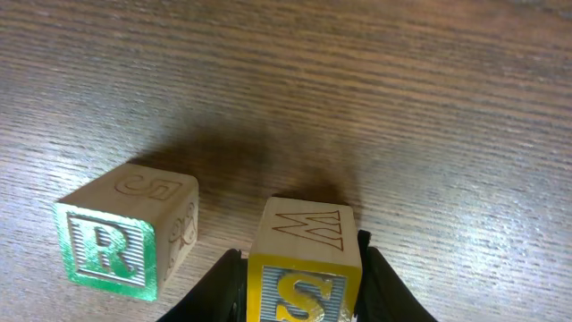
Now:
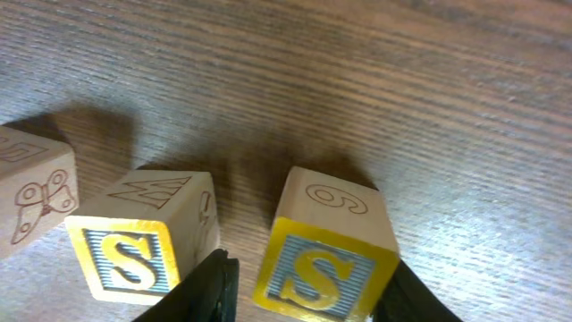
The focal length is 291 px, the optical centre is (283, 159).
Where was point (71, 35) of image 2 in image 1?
[208, 70]
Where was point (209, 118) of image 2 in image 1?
[346, 142]
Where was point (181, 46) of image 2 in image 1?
[324, 74]
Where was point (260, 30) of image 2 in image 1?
[408, 54]
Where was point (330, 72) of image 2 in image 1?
[478, 89]
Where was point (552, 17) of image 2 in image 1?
out of view
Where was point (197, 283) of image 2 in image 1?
on the gripper
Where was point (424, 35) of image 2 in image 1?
out of view
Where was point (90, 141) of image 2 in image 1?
[216, 173]
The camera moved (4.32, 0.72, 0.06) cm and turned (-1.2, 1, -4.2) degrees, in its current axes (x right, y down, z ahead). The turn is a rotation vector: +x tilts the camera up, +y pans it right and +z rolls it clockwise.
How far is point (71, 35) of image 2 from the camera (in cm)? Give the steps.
Same point in image 1: (208, 70)
Lens distortion: small
Without the rotation = (208, 70) rotated by (1.2, -1, 4.2) degrees = (209, 57)
Disparity in x = 209 - 71 = 138 px
Pixels from centre = 209 - 283 = -74 px
Depth = (focal length * move right - pixels from centre * move ahead) / disparity = (291 * 4.32 - (-74) * 0.06) / 138 = (1257.12 - (-4.44)) / 138 = 1261.56 / 138 = 9.1 cm
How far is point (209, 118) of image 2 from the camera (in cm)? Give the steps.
Same point in image 1: (346, 142)
Lens distortion: small
Without the rotation = (346, 142) rotated by (1.2, -1, 4.2) degrees = (342, 140)
Disparity in x = 342 - 209 = 133 px
Pixels from centre = 342 - 283 = 59 px
Depth = (focal length * move right - pixels from centre * move ahead) / disparity = (291 * 4.32 - 59 * 0.06) / 133 = (1257.12 - 3.54) / 133 = 1253.58 / 133 = 9.4 cm
